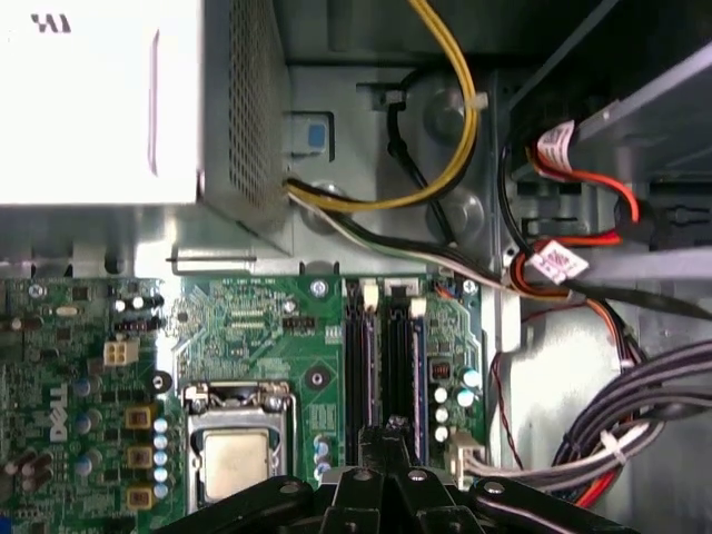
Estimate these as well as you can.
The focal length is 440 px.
The motherboard at (257, 323) appears at a camera distance of 21.0 centimeters.
The point at (689, 486) appears at a camera distance of 23.6 centimeters.
The point at (294, 125) appears at a camera distance of 22.3 centimeters.
